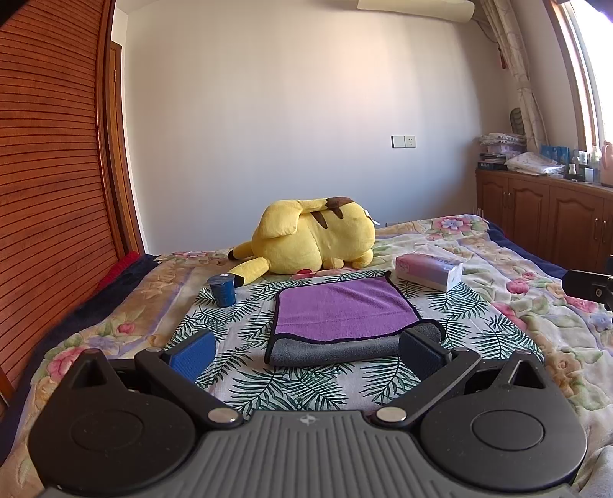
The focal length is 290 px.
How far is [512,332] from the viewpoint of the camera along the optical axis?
425 mm

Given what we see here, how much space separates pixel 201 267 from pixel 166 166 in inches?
46.48

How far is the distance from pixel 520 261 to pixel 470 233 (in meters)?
0.308

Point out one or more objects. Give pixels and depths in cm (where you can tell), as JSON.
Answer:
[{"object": "towel", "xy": [341, 310], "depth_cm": 59.1}, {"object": "wooden wardrobe", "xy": [50, 192]}, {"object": "small blue cup", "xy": [222, 290], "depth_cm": 64.9}, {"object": "tissue pack", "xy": [429, 268], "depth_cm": 63.5}, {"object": "yellow plush toy", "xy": [314, 241], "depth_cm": 86.3}]

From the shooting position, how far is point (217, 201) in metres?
1.823

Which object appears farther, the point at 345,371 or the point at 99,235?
the point at 99,235

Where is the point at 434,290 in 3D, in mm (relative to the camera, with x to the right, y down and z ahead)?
(296, 60, 631)

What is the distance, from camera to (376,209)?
188.8cm

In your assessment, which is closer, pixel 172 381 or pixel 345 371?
pixel 172 381

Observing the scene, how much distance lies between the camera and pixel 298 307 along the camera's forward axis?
626 millimetres

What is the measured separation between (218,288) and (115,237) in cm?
56.5

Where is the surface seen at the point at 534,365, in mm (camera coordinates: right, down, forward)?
(76, 34, 69)

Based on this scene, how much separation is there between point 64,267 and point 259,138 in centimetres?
142.9

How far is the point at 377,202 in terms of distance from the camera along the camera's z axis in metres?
1.869

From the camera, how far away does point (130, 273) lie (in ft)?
2.753

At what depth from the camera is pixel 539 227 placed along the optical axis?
1212 millimetres

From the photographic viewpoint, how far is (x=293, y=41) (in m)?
1.462

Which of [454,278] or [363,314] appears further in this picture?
[454,278]
